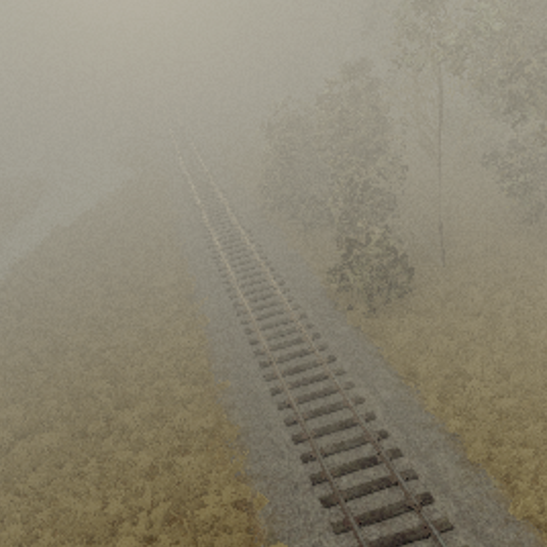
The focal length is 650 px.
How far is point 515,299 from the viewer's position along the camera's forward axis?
80.3 ft

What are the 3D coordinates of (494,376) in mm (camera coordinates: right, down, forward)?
(6796, 3214, 19604)

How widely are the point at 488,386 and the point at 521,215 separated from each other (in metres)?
14.7

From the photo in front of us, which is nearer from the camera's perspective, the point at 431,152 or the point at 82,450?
the point at 82,450

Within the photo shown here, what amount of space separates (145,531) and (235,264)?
1812cm

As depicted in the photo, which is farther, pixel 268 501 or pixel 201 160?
pixel 201 160

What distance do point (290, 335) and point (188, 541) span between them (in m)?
10.2

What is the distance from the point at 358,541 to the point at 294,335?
1125cm

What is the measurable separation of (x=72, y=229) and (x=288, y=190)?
16922mm

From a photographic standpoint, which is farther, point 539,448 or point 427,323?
point 427,323

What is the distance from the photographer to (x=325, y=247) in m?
33.5

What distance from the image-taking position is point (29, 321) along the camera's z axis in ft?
107

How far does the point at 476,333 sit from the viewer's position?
22.5 m

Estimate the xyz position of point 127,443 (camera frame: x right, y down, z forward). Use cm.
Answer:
(-471, 554, 2050)

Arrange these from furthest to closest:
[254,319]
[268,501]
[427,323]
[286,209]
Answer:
[286,209]
[254,319]
[427,323]
[268,501]

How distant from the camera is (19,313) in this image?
33.1m

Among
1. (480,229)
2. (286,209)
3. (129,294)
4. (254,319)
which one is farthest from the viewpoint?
(286,209)

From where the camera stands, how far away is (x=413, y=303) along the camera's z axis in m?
25.8

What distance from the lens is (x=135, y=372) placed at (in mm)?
25188

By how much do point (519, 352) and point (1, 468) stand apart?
1716cm

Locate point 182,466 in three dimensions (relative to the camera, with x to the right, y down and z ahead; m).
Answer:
(-2.72, 5.78, 18.79)
